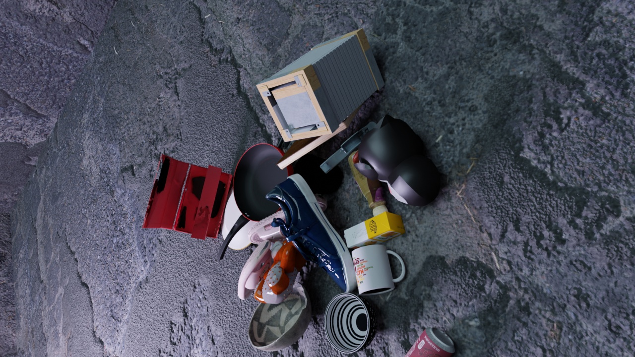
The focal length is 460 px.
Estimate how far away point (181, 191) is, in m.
1.276
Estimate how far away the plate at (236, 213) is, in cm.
133.4
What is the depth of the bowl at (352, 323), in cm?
96.5
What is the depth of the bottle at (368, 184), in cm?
102.1
